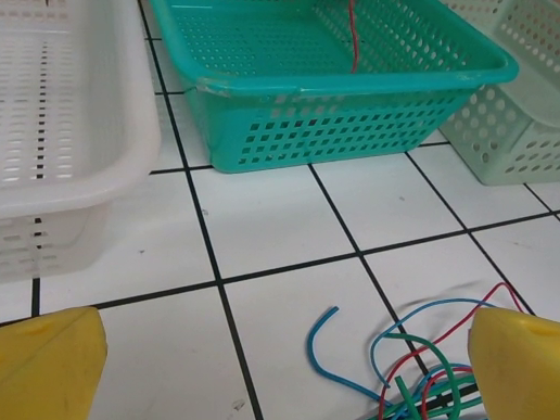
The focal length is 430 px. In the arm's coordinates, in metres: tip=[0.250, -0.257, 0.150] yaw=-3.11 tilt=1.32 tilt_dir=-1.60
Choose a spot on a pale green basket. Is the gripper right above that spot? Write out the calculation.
Pale green basket: pixel (555, 125)
Going straight down, the gripper lands: below the image
Gap right in the image ≈ 0.218 m
Gap up in the image ≈ 0.215 m
Image right, in the arm's axes = (cos(yaw), sin(yaw)) = (cos(-3.11), sin(-3.11)) = (-1.000, -0.032)
Image up, in the arm's axes = (-sin(yaw), cos(yaw)) = (0.032, -1.000)
Move = gap right · image right + gap up · image up = 0.218 · (-1.000, -0.032) + 0.215 · (0.032, -1.000) = (-0.211, -0.222) m
Goal = tip + move = (0.250, -0.257) + (-0.211, -0.222) = (0.039, -0.479) m
Length of the move = √((-0.211)² + (-0.222)²) = 0.306 m
Lined up (within 0.02 m)? 0.306 ≥ 0.02, so no
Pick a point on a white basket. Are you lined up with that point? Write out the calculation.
White basket: pixel (48, 131)
Going straight down, the gripper lands: below the image
Gap right in the image ≈ -0.150 m
Gap up in the image ≈ 0.210 m
Image right, in the arm's axes = (cos(yaw), sin(yaw)) = (cos(-3.11), sin(-3.11)) = (-1.000, -0.032)
Image up, in the arm's axes = (-sin(yaw), cos(yaw)) = (0.032, -1.000)
Move = gap right · image right + gap up · image up = -0.150 · (-1.000, -0.032) + 0.210 · (0.032, -1.000) = (0.157, -0.205) m
Goal = tip + move = (0.250, -0.257) + (0.157, -0.205) = (0.407, -0.462) m
Length of the move = √(0.157² + (-0.205)²) = 0.258 m
Lined up (within 0.02 m)? 0.258 ≥ 0.02, so no
